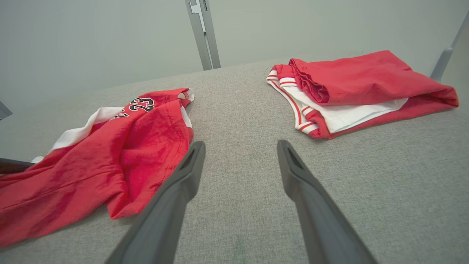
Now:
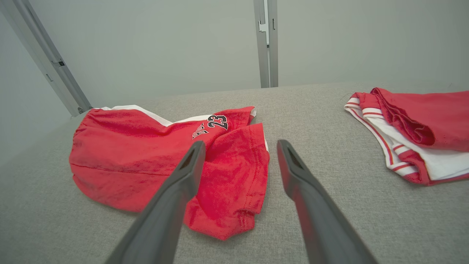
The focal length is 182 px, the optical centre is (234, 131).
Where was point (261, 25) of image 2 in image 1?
[192, 7]
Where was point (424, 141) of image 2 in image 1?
[324, 100]
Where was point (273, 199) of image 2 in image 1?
hidden
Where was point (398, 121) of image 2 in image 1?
[306, 86]
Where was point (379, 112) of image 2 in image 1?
[293, 80]
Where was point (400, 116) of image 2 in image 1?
[307, 81]
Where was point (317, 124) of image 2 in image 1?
[240, 99]
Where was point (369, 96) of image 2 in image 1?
[285, 67]
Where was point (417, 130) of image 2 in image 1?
[320, 91]
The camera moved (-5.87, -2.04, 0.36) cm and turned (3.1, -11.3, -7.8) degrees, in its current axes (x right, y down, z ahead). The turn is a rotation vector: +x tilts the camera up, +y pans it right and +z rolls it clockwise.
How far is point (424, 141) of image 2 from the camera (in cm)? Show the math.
Same point in image 1: (324, 100)
Lens distortion: too large to triangulate
Depth ≈ 19.6 cm
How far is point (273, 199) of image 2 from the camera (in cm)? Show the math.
Same point in image 1: hidden, so can't triangulate
Depth ≈ 20.4 cm
